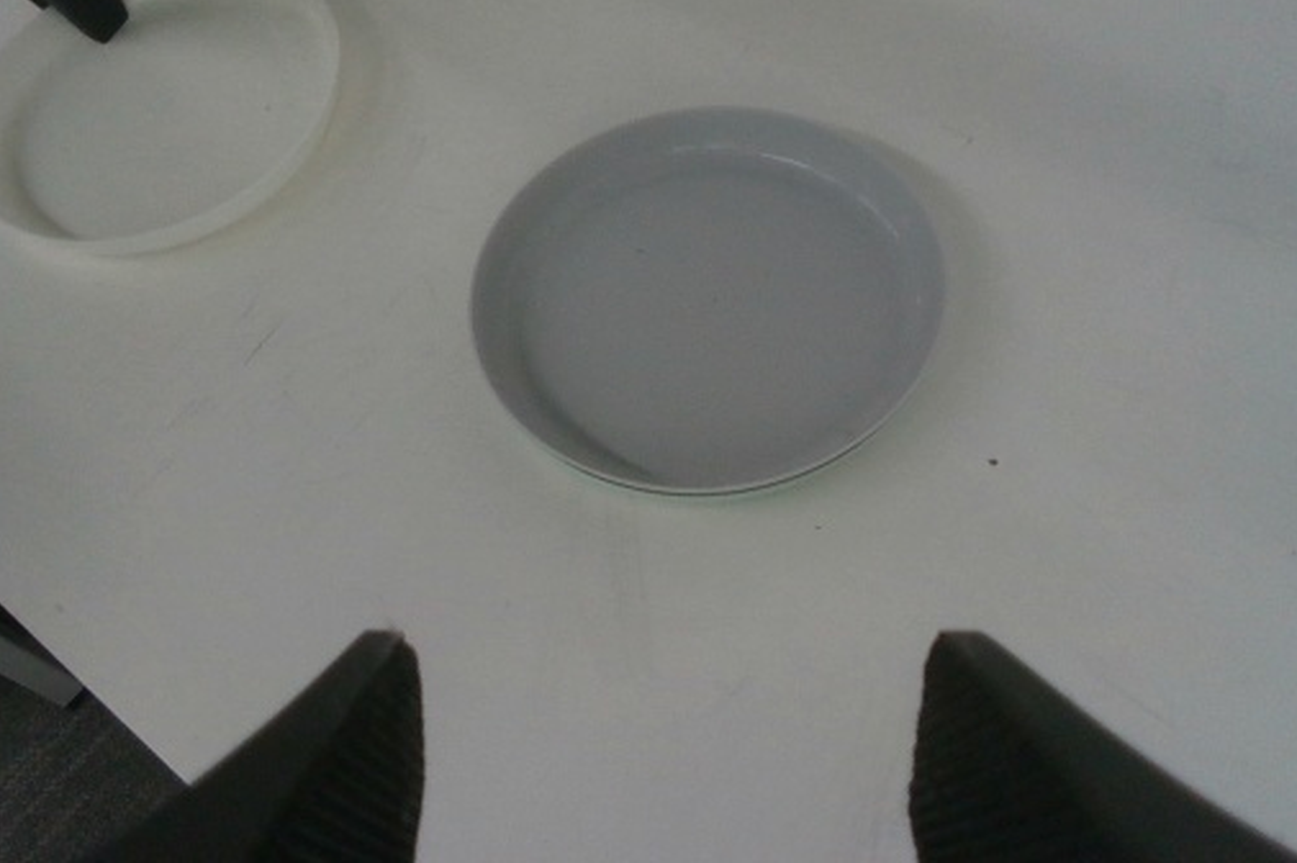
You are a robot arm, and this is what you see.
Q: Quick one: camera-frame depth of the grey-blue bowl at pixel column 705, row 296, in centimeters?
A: Roughly 47.0 cm from the viewpoint.
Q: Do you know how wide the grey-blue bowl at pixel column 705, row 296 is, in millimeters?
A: Somewhere near 184 mm.
